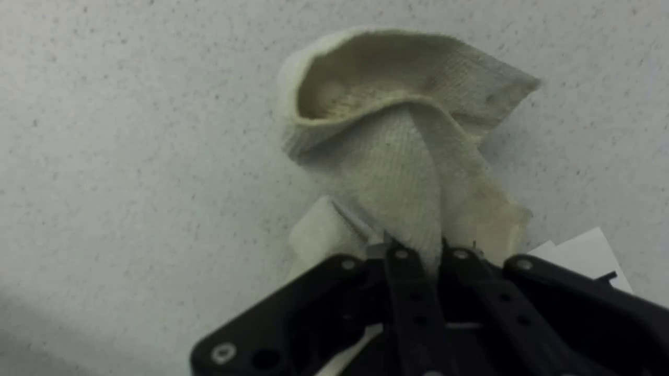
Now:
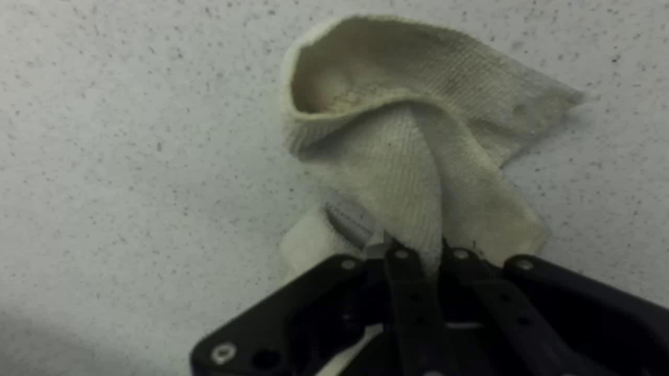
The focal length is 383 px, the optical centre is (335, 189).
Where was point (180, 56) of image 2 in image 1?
[51, 56]
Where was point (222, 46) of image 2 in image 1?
[84, 54]
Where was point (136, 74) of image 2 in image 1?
[16, 63]
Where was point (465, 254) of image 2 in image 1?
on the gripper
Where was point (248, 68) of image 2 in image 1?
[103, 73]
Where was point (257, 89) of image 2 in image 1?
[110, 89]
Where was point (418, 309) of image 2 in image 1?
on the gripper
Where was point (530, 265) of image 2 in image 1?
on the gripper
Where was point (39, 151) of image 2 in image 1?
out of view
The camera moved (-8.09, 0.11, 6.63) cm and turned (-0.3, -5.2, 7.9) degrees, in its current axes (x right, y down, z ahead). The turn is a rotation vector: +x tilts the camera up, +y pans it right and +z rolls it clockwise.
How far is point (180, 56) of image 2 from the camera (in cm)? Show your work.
Same point in image 1: (51, 56)
Lens distortion: small
With the camera's turn undone = (51, 56) rotated by (0.3, 5.2, -7.9) degrees = (87, 98)
Shift in x = 87 - 180 = -93 px
Pixels from centre = 87 - 335 = -248 px
Depth = (focal length * move right - pixels from centre * move ahead) / shift = (383 * (-8.09) - (-248) * 6.63) / (-93) = (-3098.47 - (-1644.24)) / (-93) = -1454.23 / (-93) = 15.6 cm
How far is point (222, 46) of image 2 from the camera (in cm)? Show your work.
Same point in image 1: (84, 54)
Lens distortion: small
With the camera's turn undone = (84, 54) rotated by (0.3, 5.2, -7.9) degrees = (116, 91)
Shift in x = 116 - 222 = -106 px
Pixels from centre = 116 - 335 = -219 px
Depth = (focal length * move right - pixels from centre * move ahead) / shift = (383 * (-8.09) - (-219) * 6.63) / (-106) = (-3098.47 - (-1451.97)) / (-106) = -1646.5 / (-106) = 15.5 cm
